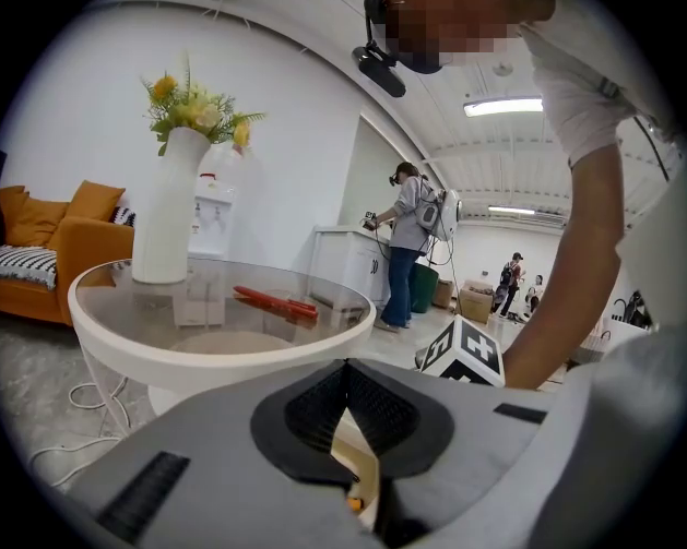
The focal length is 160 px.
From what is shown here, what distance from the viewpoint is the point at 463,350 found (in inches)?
4.64

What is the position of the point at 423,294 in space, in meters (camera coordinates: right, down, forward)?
(1.114, 0.276, 2.159)

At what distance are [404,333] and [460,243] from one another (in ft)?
15.107

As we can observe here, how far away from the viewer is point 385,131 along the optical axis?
2016mm

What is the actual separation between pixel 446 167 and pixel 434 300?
9.467 ft

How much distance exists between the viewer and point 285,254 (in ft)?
4.569

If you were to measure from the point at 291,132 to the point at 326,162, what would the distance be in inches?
17.57

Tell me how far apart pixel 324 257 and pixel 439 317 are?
78.47 inches

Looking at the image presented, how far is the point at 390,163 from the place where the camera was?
7.503ft

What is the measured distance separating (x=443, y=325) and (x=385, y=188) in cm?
209.6

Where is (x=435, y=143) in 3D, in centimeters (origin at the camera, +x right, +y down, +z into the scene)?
(169.1, -242.8, 232.2)

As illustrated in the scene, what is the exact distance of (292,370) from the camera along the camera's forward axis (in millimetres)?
92

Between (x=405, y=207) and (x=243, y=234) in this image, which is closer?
(x=243, y=234)

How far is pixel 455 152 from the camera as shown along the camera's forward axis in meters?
2.198

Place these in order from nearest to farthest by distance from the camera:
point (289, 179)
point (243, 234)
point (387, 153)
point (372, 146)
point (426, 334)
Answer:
point (243, 234) < point (289, 179) < point (426, 334) < point (372, 146) < point (387, 153)

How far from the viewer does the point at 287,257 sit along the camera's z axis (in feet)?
4.630

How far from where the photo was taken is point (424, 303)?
2219 mm

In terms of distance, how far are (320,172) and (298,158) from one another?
258 mm

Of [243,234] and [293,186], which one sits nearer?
[243,234]

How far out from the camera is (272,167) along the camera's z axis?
1.165 meters

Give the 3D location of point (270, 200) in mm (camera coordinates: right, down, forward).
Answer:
(-599, -609, 1217)

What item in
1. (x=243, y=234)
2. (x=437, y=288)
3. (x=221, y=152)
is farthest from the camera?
(x=437, y=288)

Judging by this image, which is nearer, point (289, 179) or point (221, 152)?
point (221, 152)
